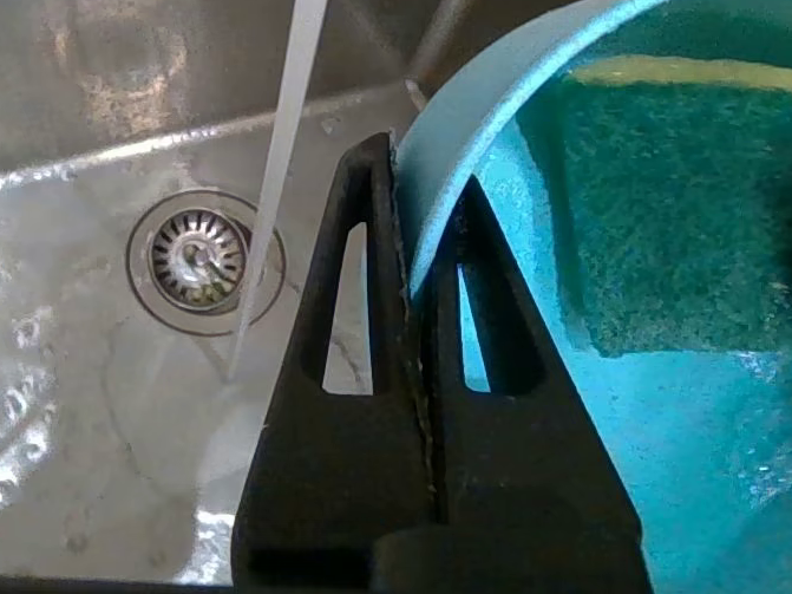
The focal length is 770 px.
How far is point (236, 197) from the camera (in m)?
0.606
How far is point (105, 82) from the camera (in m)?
0.512
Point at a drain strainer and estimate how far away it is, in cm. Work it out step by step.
Location: (189, 239)
Opposite edges: (184, 331), (193, 191)
Size in pixels = sqrt((193 - 184)^2 + (331 - 191)^2) = 140 px
Actual size ≈ 10.9 cm
Depth = focal length * actual size / size in pixels = 770 * 10.9 / 140 = 60.0 cm
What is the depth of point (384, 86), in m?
0.665
